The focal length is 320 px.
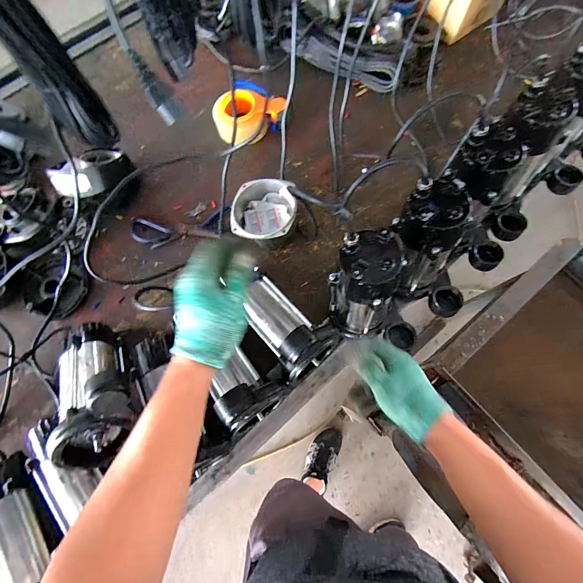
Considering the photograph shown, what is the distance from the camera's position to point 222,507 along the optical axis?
3.979ft

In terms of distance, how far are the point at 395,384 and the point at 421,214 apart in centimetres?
23.0

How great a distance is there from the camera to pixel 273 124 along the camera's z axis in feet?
2.496

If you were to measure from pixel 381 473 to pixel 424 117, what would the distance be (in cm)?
119.9

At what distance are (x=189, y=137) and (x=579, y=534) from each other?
1.000 meters

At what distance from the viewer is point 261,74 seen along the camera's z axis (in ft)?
2.932

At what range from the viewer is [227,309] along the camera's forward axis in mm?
328

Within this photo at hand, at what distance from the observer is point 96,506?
0.932ft

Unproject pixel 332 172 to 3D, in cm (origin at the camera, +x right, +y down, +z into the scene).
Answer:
(9.2, -27.0, 73.2)

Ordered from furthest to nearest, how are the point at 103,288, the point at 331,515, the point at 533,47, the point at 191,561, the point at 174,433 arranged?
the point at 191,561, the point at 533,47, the point at 103,288, the point at 331,515, the point at 174,433

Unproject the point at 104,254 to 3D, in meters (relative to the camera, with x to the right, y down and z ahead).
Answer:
(-0.401, -0.080, 0.693)

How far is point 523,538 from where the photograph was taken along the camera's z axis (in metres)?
0.301

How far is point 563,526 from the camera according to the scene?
0.949ft

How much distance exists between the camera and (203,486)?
556 millimetres

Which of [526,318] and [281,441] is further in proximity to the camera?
[281,441]

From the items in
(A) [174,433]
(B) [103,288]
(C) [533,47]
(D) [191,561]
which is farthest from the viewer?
(D) [191,561]

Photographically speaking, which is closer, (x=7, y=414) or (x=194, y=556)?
(x=7, y=414)

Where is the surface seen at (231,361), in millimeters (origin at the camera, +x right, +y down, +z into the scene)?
(-101, 119, 546)

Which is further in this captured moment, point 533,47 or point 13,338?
point 533,47

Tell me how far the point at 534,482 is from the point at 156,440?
59.4 centimetres

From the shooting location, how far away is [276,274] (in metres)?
0.677

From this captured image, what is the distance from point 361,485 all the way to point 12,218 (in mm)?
1337

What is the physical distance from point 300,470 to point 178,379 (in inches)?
42.45
